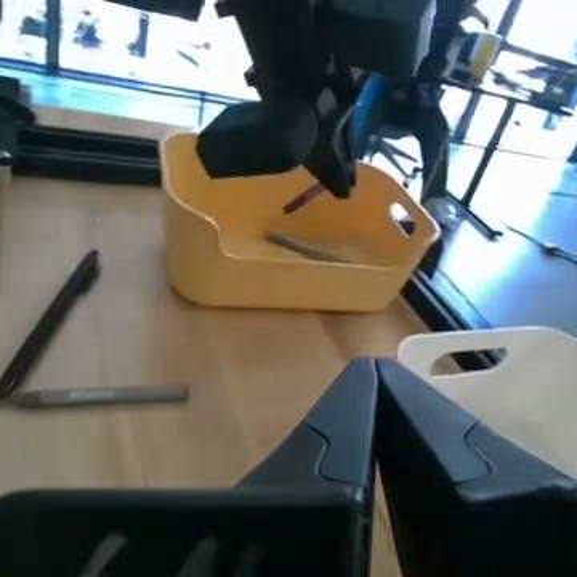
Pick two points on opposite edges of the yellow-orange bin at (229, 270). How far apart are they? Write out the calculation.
Actual size: about 18.8 cm
Opposite edges: (163, 212), (420, 259)
Apparent size = sqrt((420 - 163)^2 + (259 - 212)^2) = 261 px
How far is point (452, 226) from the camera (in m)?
3.065
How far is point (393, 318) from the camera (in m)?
0.429
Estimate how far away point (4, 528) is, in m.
0.036
